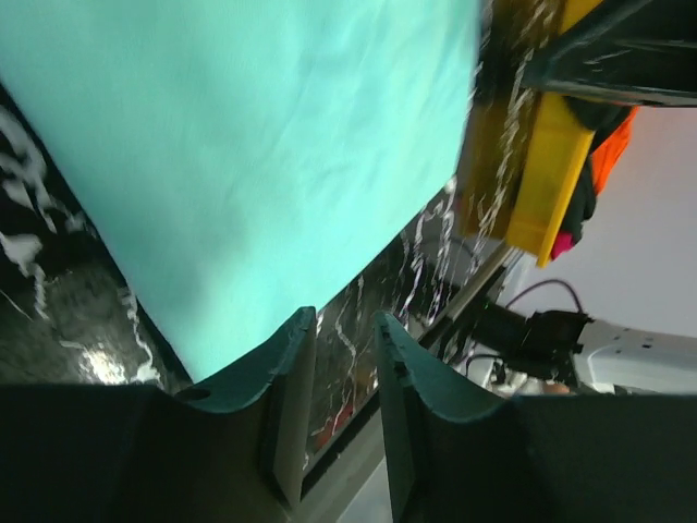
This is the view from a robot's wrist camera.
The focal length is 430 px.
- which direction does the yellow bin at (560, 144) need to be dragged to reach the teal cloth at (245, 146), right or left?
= left
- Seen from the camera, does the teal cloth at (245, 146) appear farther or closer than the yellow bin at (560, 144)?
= closer
